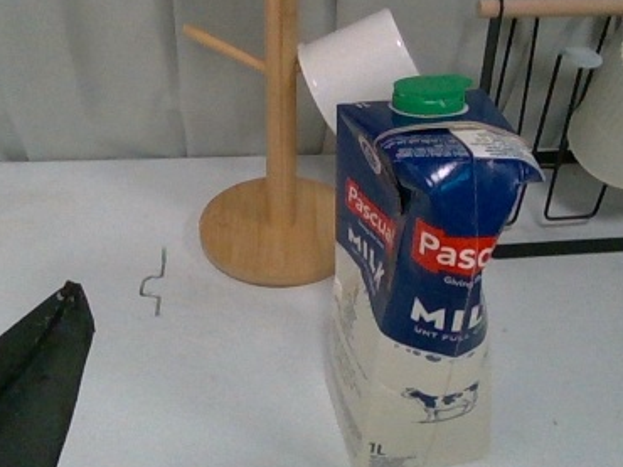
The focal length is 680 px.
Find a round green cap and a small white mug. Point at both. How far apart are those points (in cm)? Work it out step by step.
Round green cap: pixel (430, 95), depth: about 27.0 cm
Small white mug: pixel (354, 64), depth: about 42.2 cm
Gap in the image plane: about 3.6 cm
Depth gap = 42.2 - 27.0 = 15.2 cm
Distance = sqrt(gap in the image plane^2 + depth gap^2) = sqrt(3.6^2 + 15.2^2) = 15.6 cm
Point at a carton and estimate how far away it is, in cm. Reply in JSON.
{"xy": [430, 184], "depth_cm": 23.8}
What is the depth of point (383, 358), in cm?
29.1
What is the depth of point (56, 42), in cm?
52.5
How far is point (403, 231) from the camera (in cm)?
25.8
